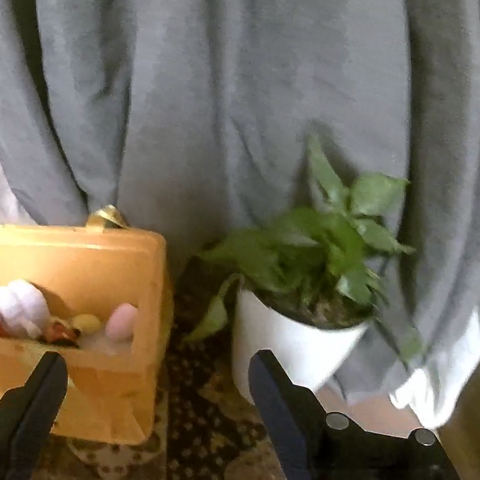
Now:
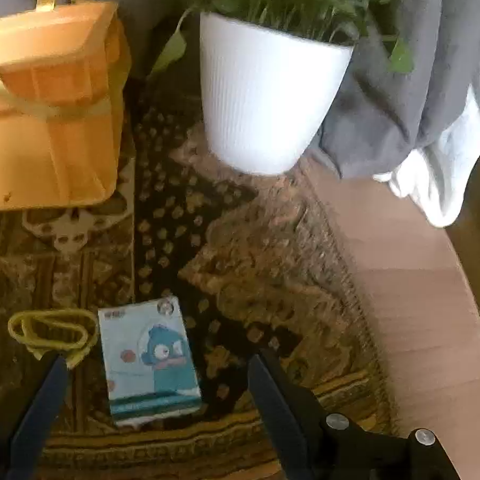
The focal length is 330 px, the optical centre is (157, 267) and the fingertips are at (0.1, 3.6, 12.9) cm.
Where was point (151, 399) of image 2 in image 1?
out of view
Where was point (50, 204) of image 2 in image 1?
[96, 438]
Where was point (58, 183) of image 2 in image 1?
[102, 422]
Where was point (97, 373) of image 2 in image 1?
out of view
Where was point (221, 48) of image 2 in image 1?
[254, 319]
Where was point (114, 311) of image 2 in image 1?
out of view
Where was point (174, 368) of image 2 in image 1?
out of view
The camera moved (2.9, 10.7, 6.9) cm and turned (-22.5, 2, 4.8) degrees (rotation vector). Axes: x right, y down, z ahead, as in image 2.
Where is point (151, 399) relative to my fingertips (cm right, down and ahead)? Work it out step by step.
Match in image 1: out of view, so can't triangulate
Depth ≈ 17.3 cm
Right of the camera ≈ -0.3 cm
Down from the camera ≈ 7.3 cm
From the fingertips = (right, down, depth) − fingertips = (-0.3, 7.3, 17.3) − (0.1, 3.6, 12.9) = (-0.4, 3.7, 4.4) cm
Between the fingers? no
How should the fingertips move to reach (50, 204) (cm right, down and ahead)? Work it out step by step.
Match in image 1: (96, 438)
Lens distortion: too large to triangulate
Depth ≈ 27.3 cm
Right of the camera ≈ -9.3 cm
Down from the camera ≈ -5.6 cm
From the fingertips = (right, down, depth) − fingertips = (-9.3, -5.6, 27.3) − (0.1, 3.6, 12.9) = (-9.4, -9.2, 14.4) cm
Between the fingers? no
